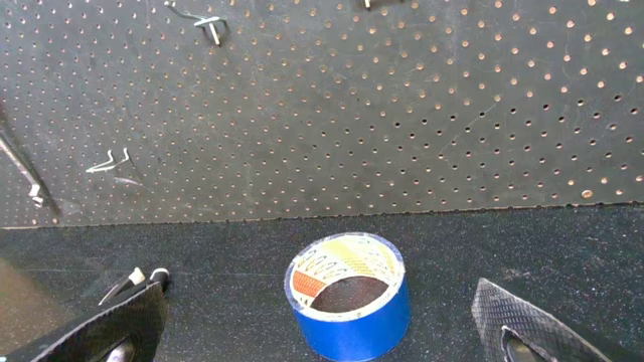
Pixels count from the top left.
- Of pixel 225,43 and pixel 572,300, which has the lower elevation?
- pixel 572,300
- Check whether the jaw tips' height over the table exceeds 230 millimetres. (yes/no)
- no
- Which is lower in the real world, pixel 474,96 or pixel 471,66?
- pixel 474,96
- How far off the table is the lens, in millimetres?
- ~231 millimetres
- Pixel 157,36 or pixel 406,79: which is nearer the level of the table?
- pixel 406,79
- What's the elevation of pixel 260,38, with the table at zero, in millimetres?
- ~206 millimetres
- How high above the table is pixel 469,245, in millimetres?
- ~0 millimetres
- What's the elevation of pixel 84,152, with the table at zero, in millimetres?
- ~119 millimetres
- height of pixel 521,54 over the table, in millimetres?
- ~151 millimetres
